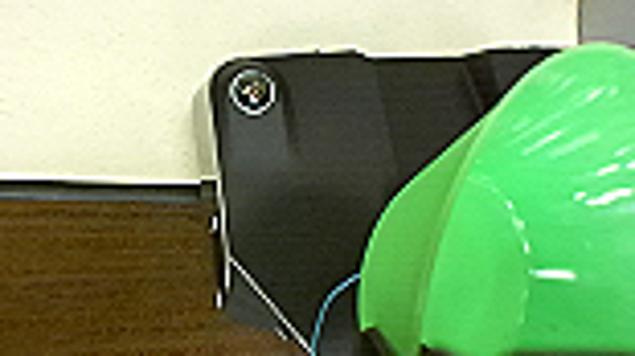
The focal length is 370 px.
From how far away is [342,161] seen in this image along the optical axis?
0.484 meters

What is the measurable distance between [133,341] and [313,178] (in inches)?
17.37

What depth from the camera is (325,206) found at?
463 mm

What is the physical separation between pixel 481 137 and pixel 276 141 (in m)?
0.355

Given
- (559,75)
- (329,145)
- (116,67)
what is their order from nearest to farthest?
1. (559,75)
2. (329,145)
3. (116,67)

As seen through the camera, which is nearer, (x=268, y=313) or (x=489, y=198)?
(x=489, y=198)

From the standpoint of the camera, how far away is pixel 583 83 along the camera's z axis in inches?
6.59

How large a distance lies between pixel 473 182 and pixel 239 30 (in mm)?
713

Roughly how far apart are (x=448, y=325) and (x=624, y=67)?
0.450 ft

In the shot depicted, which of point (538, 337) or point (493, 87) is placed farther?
point (493, 87)

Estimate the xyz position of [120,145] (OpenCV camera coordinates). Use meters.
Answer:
(-0.374, -0.062, 0.706)

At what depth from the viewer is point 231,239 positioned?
0.427m

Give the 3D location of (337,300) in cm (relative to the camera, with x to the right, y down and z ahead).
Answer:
(2.4, 14.2, 42.7)

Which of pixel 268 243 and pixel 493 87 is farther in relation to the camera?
pixel 493 87

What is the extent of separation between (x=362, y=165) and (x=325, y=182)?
5.5cm

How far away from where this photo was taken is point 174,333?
2.091ft

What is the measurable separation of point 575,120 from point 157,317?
66.7cm

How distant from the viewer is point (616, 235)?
0.594 feet

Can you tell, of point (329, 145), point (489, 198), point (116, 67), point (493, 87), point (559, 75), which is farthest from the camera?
point (116, 67)

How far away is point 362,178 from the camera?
48.4 centimetres

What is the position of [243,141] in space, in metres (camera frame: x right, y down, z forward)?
(-0.092, -0.046, 0.466)

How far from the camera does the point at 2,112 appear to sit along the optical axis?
2.202ft

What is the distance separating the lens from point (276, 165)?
467 millimetres
